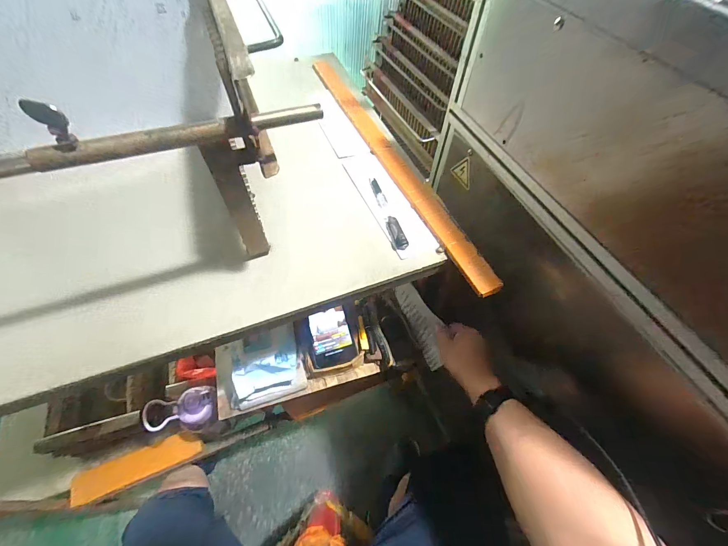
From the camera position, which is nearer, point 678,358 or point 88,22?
point 678,358

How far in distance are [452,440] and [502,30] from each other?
3.192 feet

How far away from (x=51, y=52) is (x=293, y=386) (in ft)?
1.878

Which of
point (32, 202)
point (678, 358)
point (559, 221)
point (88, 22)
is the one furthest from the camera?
point (32, 202)

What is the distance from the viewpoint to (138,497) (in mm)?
837

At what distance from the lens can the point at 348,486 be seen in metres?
0.979

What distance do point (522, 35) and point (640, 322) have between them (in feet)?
1.002

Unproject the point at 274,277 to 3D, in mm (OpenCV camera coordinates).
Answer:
(-111, 6, 387)

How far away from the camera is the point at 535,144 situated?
342mm

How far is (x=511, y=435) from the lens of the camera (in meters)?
0.358

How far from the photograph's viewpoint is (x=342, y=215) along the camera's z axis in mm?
452

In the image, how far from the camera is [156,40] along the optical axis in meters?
0.435

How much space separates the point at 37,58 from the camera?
1.317 feet

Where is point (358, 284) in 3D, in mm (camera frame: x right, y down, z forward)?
(-7, 14, 383)

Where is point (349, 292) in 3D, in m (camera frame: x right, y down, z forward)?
(-0.017, 0.024, 0.380)

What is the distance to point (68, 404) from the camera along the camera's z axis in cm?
67.6

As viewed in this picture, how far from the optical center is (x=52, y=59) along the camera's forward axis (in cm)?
40.7

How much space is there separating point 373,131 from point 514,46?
260 mm

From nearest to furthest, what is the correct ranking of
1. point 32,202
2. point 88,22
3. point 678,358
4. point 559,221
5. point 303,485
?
point 678,358
point 559,221
point 88,22
point 32,202
point 303,485

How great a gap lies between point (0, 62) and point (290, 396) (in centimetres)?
60.7

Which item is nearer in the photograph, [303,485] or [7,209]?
[7,209]

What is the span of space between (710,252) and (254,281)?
0.426 meters

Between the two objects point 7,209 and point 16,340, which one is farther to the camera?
point 7,209
